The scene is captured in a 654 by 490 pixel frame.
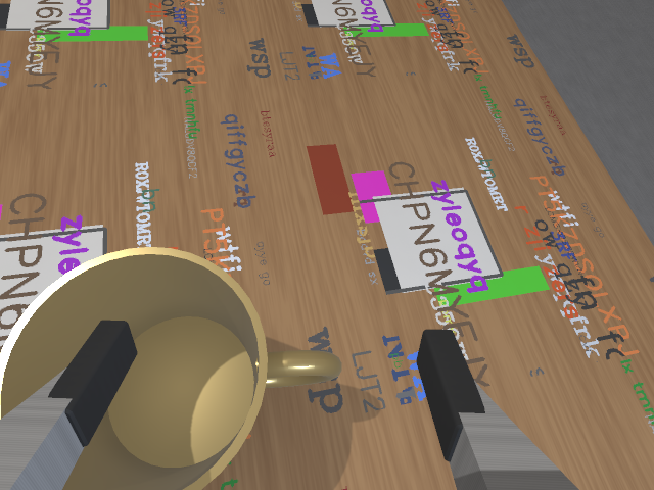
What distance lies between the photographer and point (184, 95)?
300 mm

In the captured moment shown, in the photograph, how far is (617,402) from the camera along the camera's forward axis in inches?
10.33

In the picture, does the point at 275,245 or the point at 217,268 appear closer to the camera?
the point at 217,268

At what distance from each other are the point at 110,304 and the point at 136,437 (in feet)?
0.273

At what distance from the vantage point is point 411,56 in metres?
0.373

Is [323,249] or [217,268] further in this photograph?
[323,249]

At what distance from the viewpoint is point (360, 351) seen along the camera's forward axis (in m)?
0.241

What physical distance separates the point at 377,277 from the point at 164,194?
0.164m

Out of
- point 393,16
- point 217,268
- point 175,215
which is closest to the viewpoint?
point 217,268

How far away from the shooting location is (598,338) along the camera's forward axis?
0.280 meters

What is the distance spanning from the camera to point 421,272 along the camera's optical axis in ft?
0.900

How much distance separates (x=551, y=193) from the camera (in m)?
0.331

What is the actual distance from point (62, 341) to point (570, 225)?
0.356 metres

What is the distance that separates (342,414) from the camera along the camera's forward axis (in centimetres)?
22.3

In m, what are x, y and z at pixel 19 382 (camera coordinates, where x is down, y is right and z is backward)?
(0.047, -0.105, -0.119)

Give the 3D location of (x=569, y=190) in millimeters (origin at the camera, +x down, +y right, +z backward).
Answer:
(-47, 205, -336)

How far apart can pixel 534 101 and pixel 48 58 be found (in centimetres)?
43.9

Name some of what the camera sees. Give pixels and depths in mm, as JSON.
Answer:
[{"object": "mug", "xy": [169, 374], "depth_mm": 209}]
